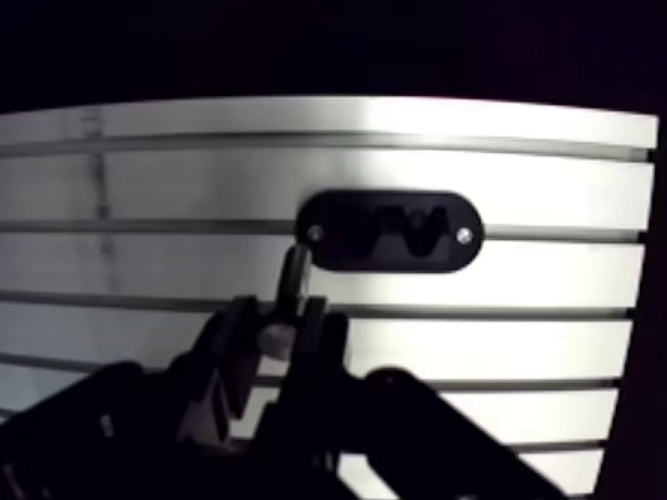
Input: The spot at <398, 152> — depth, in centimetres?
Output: roughly 31.1 cm
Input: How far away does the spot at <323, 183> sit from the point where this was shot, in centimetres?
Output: roughly 32.0 cm
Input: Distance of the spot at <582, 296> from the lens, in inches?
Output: roughly 12.8 in
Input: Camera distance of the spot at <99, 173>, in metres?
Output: roughly 0.330 m
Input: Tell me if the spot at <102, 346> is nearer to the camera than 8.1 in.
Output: nope
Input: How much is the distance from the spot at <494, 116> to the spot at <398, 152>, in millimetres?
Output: roughly 57 mm
